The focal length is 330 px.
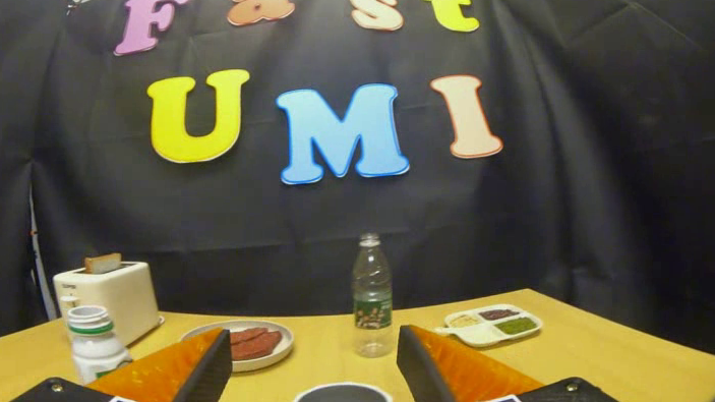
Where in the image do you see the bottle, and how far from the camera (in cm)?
[372, 296], 49.9 cm

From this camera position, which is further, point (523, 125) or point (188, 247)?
point (523, 125)

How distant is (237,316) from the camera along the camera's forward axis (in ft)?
2.701

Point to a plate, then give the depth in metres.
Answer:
(248, 366), 0.422 metres

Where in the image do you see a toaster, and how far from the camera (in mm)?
[109, 297], 434 mm

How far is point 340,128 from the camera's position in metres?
0.906

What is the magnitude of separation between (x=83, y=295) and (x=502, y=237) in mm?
1048

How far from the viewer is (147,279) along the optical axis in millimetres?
588

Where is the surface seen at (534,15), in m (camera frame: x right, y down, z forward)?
(0.686, -0.777, 0.924)

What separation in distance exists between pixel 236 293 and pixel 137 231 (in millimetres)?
349

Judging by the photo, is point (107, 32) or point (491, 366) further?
point (107, 32)

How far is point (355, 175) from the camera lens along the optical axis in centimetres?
90.0

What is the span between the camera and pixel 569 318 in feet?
1.663

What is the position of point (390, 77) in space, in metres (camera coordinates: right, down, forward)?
(0.107, -0.429, 0.954)

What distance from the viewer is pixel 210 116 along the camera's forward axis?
858 mm

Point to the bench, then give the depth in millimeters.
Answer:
(575, 351), 369 millimeters

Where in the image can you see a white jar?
(96, 340)

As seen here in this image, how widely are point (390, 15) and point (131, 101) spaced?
91.9 centimetres

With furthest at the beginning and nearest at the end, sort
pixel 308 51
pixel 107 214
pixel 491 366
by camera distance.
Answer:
pixel 308 51
pixel 107 214
pixel 491 366

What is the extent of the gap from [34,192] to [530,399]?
124.4 cm

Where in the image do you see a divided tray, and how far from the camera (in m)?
(492, 325), 0.527 m

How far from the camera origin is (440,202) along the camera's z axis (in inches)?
36.37

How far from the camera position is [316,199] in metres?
0.878
